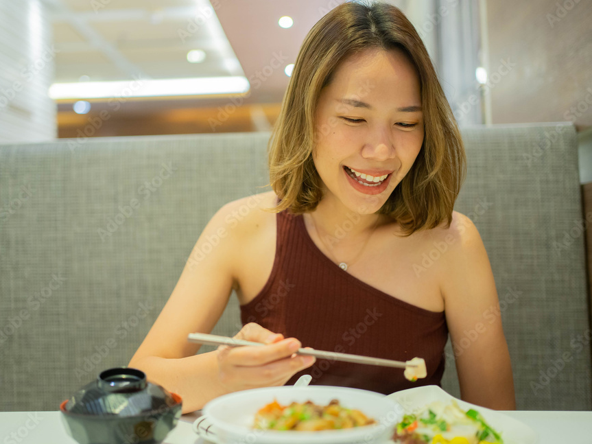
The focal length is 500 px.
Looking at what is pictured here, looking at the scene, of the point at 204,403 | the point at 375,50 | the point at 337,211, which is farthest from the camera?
the point at 337,211

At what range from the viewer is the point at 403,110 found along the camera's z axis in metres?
1.02

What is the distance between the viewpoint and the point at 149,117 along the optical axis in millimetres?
7677

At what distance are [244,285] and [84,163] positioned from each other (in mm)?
743

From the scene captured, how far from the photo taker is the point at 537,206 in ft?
5.06

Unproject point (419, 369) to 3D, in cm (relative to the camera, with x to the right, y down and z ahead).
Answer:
(17, 21, 71)

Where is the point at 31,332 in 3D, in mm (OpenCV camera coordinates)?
(-837, 349, 1577)

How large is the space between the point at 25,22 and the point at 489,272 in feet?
14.8

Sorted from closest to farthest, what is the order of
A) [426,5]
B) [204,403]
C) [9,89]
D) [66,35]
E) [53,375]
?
[204,403], [53,375], [426,5], [9,89], [66,35]

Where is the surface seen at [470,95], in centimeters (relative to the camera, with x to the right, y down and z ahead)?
(94, -68, 273)

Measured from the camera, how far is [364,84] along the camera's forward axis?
102 cm

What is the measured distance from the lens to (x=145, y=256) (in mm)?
1593

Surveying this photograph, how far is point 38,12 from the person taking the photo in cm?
452

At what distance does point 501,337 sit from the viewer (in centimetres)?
111

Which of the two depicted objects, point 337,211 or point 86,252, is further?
point 86,252

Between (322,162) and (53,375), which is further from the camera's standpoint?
(53,375)

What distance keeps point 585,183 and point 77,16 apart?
17.8 ft

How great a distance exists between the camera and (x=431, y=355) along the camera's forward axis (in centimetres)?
116

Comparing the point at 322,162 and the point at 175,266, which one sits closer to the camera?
the point at 322,162

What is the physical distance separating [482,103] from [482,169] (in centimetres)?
97

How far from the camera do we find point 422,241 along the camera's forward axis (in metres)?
1.22

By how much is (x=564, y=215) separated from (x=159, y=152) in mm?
1265

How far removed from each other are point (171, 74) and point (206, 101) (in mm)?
658
